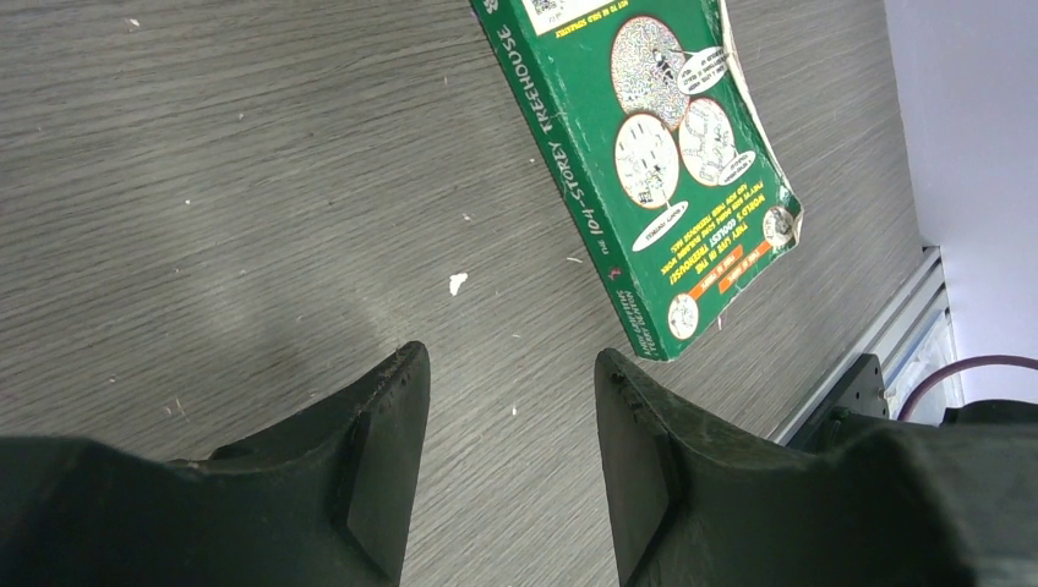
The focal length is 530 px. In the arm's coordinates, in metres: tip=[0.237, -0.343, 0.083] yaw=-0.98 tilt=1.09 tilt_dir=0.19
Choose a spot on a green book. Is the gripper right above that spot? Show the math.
Green book: at (621, 67)
Spot straight below the gripper: (407, 354)
Error right in the image ≈ 0.086 m
Error up in the image ≈ 0.128 m
Image right, in the arm's axes = (cos(yaw), sin(yaw)) = (cos(-0.98), sin(-0.98)) = (0.557, -0.830)
Image up, in the arm's axes = (-sin(yaw), cos(yaw)) = (0.830, 0.557)
Move = error right · image right + error up · image up = 0.086 · (0.557, -0.830) + 0.128 · (0.830, 0.557) = (0.154, 0.000) m
New position = tip + move = (0.237, -0.343) + (0.154, 0.000) = (0.391, -0.343) m
Distance to move = √(0.154² + 0.000²) = 0.154 m
Lined up (within 0.02 m)? 0.154 ≥ 0.02, so no
